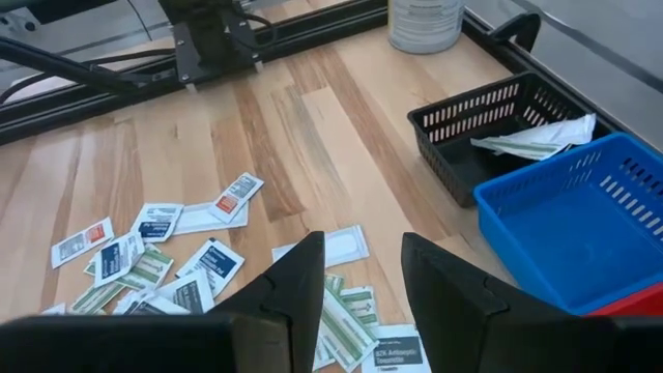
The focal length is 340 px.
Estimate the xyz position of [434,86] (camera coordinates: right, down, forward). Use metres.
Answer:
(0.136, -0.133, 0.445)

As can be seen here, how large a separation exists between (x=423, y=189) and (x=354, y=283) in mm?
124

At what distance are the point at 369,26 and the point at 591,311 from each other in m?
0.48

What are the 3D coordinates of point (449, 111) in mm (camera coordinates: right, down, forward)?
(124, -80, 355)

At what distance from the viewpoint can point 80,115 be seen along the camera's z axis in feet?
1.60

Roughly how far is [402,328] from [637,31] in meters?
2.48

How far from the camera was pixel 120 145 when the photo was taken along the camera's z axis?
0.45m

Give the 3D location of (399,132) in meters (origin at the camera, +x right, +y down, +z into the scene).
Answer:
(0.081, -0.066, 0.404)

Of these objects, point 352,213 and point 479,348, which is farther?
point 352,213

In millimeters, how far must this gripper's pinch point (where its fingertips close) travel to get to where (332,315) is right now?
198

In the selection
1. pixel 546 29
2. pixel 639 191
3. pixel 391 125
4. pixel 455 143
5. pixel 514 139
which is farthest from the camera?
pixel 546 29

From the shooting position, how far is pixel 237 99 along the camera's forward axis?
0.48m

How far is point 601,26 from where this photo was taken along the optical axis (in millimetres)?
1926

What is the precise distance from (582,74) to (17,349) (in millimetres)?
2212

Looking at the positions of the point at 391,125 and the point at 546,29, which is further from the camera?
the point at 546,29

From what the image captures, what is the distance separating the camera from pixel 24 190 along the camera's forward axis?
42.4 centimetres

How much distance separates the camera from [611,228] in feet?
0.98

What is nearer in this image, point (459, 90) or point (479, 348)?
point (479, 348)

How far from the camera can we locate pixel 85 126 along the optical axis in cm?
48.6

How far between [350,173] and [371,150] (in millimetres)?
41

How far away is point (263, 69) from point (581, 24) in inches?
89.83

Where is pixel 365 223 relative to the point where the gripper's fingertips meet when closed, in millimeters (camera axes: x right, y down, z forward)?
(22, 18, 227)

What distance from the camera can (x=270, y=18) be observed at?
0.60 metres

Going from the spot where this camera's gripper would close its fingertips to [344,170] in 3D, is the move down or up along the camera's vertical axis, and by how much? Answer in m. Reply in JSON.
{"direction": "up", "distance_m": 0.037}

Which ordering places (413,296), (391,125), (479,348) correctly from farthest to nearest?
(391,125), (413,296), (479,348)

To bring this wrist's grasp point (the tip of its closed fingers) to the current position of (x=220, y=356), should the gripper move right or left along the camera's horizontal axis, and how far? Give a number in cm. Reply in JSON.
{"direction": "left", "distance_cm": 2.3}

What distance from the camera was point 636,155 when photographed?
0.932 feet
